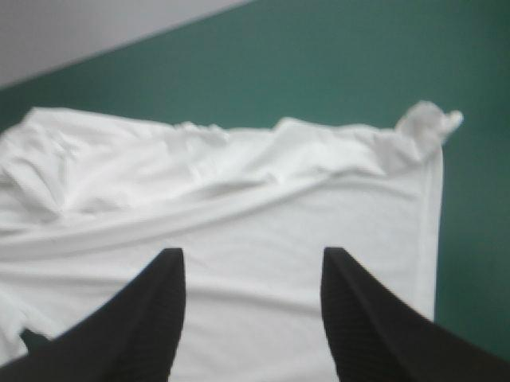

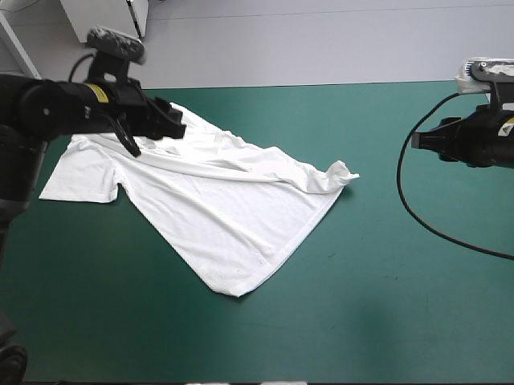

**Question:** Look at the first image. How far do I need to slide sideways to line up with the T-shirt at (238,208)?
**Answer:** 14 mm left

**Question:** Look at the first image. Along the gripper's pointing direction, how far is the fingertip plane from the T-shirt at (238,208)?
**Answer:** 317 mm

